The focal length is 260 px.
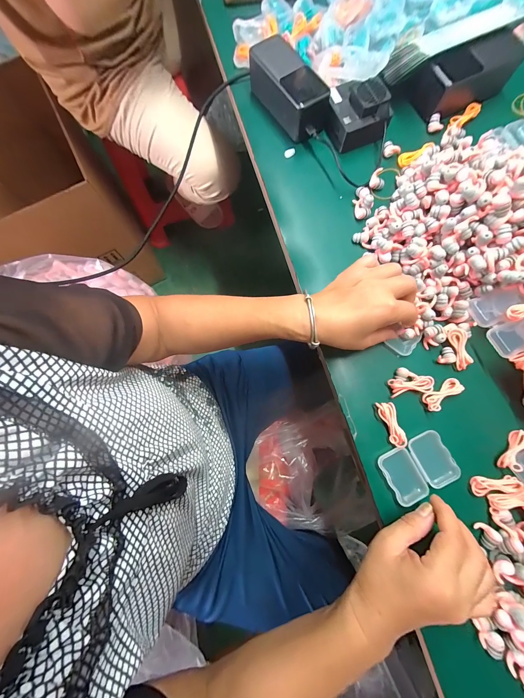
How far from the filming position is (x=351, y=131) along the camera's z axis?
0.344 meters

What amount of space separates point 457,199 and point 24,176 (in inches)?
54.28

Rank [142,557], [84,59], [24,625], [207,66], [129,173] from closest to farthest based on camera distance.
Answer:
[24,625] < [142,557] < [84,59] < [207,66] < [129,173]

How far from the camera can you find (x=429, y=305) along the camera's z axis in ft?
0.983

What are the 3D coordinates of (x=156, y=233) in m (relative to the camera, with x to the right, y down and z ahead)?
(-0.462, -0.508, 1.126)

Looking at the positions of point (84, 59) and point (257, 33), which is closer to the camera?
point (257, 33)

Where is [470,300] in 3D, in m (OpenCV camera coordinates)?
(0.246, -0.057, 0.303)

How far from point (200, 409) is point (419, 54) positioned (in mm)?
547

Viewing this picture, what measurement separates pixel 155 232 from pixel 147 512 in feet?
3.811

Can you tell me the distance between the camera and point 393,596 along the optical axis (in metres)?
0.209

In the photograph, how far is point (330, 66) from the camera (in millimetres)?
343

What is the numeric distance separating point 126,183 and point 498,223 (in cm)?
136.5

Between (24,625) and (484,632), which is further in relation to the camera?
(484,632)

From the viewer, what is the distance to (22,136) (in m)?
0.821

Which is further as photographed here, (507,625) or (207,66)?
(207,66)

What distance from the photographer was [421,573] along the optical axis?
203 mm

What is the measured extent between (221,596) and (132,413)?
0.344 meters

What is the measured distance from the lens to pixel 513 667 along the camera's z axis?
0.813 ft

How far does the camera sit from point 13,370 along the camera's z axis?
0.527 feet

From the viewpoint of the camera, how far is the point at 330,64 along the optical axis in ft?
1.123

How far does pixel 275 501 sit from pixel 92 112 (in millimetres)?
963

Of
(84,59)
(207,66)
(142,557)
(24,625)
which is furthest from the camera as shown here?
(207,66)

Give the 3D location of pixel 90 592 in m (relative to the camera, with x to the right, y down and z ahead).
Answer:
(-0.110, 0.156, 0.165)
